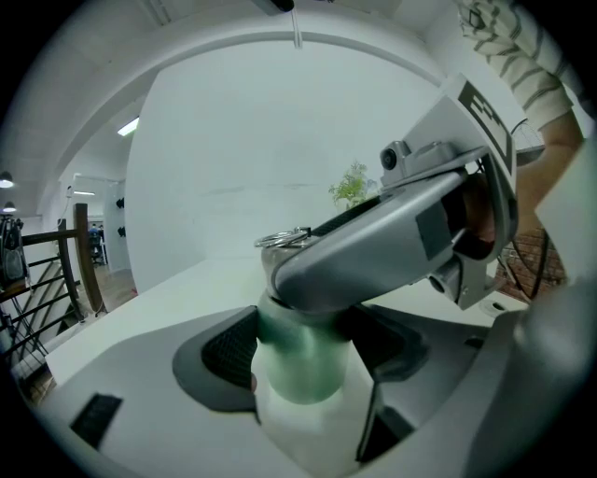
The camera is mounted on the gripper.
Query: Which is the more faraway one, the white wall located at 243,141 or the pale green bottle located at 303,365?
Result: the white wall
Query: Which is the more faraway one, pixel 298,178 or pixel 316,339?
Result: pixel 298,178
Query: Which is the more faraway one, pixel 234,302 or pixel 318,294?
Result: pixel 234,302
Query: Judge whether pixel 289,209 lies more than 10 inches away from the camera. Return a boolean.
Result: true
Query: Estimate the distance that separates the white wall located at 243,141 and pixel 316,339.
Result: roughly 26.9 inches
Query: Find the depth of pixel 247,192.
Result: roughly 20.9 inches
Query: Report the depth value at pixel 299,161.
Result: roughly 20.9 inches
